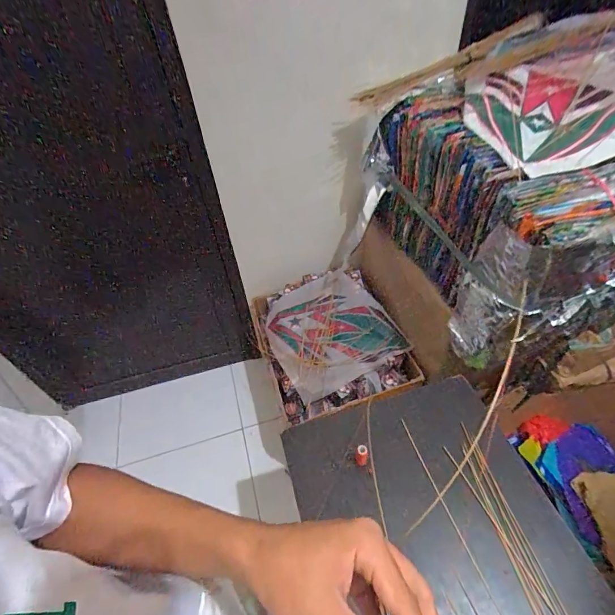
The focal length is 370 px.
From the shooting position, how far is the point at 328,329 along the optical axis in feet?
3.984

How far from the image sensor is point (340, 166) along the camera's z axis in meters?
1.153

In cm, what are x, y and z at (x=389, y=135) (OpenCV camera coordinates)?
(21.3, -44.9, 95.6)

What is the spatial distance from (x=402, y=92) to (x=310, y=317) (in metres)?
0.699

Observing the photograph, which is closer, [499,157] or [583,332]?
[499,157]

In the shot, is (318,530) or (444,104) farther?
(444,104)

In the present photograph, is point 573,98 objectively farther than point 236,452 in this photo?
No

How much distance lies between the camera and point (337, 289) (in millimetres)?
1307

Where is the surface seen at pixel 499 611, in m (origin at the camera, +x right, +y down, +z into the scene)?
(0.266, 0.423, 0.511)

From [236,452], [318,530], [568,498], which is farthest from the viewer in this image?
[236,452]

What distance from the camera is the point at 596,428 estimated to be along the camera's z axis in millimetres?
1175

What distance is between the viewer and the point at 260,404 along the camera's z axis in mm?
1609

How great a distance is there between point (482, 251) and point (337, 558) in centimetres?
66.6

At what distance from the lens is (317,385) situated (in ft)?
3.611

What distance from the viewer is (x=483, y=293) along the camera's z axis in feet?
2.584

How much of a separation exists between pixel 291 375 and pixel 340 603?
90.2 cm

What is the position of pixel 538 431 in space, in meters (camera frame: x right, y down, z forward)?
(0.796, 0.427, 1.267)

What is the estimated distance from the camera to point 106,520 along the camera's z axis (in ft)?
1.014

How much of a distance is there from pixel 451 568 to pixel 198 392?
51.80 inches

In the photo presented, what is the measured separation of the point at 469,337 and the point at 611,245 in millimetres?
328

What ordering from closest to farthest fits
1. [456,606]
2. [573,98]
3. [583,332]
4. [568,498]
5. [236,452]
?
[456,606] → [573,98] → [583,332] → [568,498] → [236,452]

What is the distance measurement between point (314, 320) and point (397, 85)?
2.332 feet

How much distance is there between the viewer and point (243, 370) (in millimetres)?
1697
